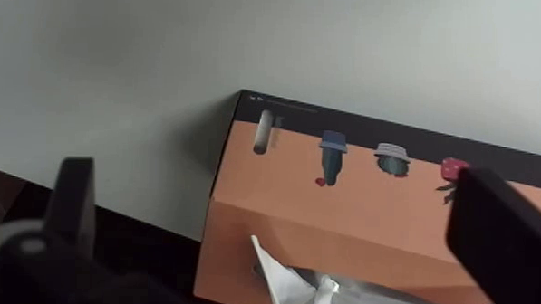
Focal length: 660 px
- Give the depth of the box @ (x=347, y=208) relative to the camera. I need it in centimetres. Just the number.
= 45.6
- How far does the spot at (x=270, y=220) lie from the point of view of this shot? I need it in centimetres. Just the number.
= 44.2
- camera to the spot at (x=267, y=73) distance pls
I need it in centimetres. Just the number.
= 51.4
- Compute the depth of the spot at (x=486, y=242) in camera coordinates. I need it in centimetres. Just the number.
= 15.5
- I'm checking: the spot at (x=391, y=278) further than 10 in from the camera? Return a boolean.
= true
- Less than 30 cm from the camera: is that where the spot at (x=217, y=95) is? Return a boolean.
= false
